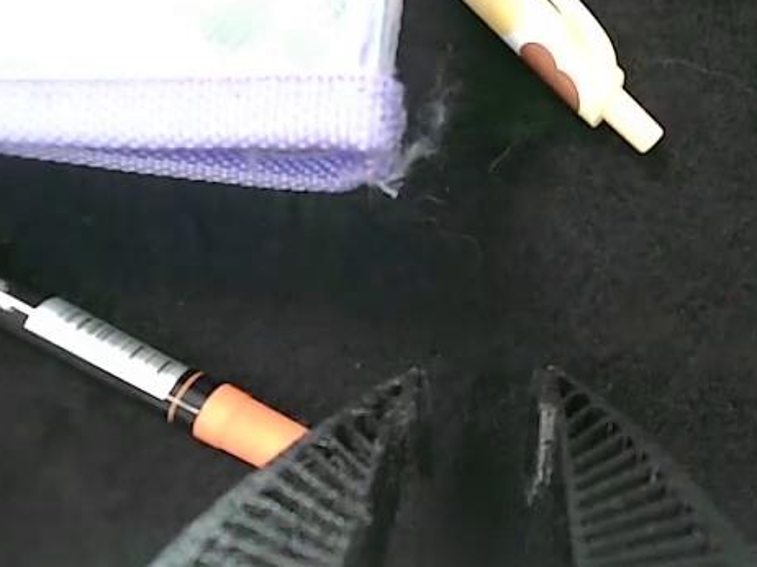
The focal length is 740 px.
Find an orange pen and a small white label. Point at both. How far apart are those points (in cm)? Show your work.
Orange pen: pixel (220, 413), depth ≈ 13.2 cm
Small white label: pixel (59, 323), depth ≈ 13.6 cm
Offset in the image plane ≈ 3.4 cm
Depth offset = 13.6 − 13.2 = 0.4 cm
Distance = √(offset in the image plane² + depth offset²) = √(3.4² + 0.4²) = 3.4 cm
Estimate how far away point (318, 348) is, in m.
0.144
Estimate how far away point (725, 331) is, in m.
0.142
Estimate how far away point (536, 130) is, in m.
0.146
